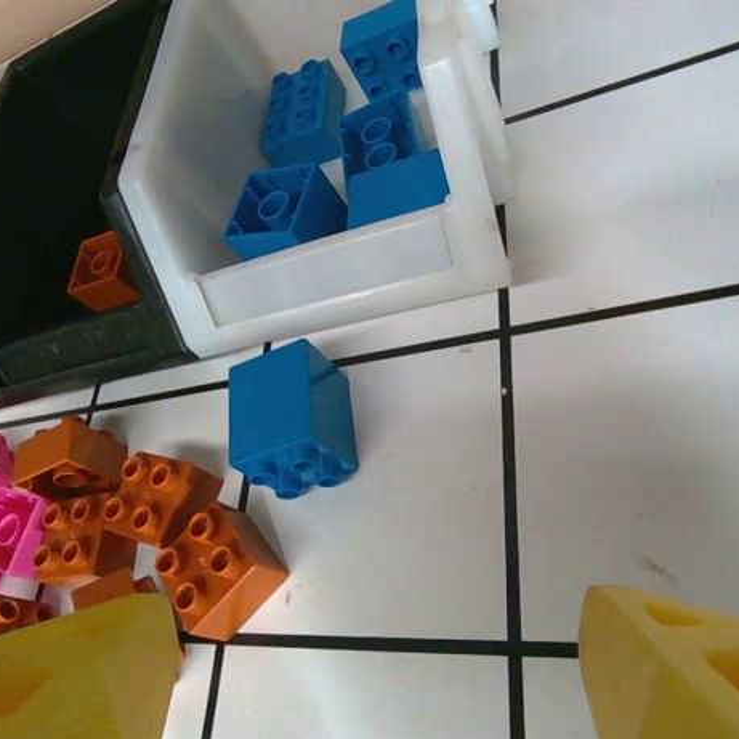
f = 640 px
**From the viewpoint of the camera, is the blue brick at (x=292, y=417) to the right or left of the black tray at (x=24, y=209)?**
Right

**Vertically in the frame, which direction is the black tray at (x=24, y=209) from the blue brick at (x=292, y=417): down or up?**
Up

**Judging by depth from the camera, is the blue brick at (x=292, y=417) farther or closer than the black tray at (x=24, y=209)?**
Closer

